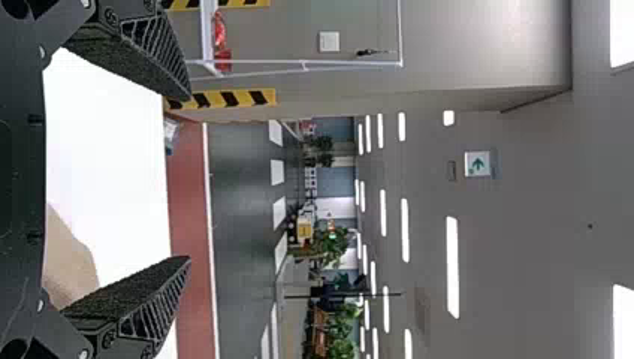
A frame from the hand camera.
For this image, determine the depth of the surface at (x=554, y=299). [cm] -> 229.6 cm
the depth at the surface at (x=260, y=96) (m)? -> 2.109 m
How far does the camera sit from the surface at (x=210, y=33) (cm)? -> 181.4 cm
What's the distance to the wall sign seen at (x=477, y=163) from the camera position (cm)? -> 298.9 cm
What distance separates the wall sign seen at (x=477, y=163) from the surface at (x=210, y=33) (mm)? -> 2493 mm
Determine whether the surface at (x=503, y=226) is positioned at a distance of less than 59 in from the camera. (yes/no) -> no
